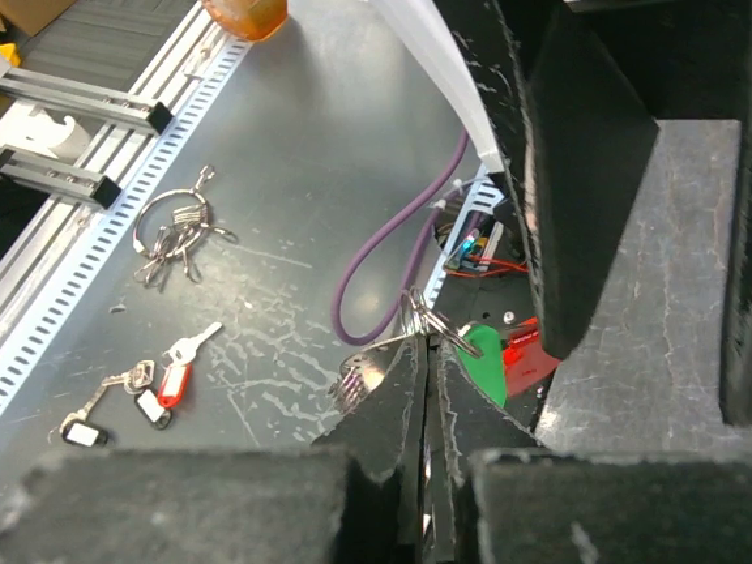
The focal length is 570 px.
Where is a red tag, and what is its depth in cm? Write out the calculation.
Position in the image: (178, 372)
Endpoints: (165, 408), (180, 364)
Size in pixels = √((180 − 165)² + (408 − 364)²) = 46 px
Actual size ≈ 3.9 cm
Depth = focal length × actual size ÷ size in pixels = 570 × 3.9 ÷ 46 = 48.3 cm
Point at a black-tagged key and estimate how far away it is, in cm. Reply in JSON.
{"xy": [158, 415], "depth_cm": 49.1}
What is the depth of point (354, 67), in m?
0.638
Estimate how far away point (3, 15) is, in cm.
200.0
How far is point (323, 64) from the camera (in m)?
0.649
